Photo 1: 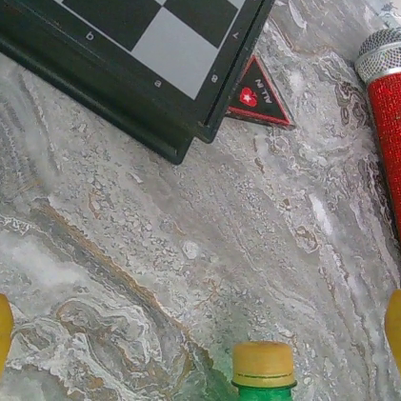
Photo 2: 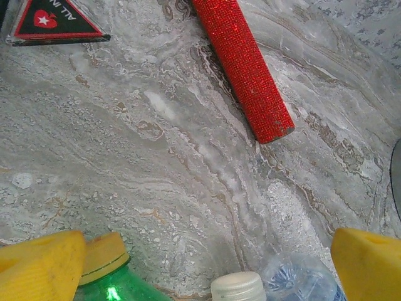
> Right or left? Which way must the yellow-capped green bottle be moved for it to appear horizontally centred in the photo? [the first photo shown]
left
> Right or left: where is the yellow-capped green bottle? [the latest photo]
left
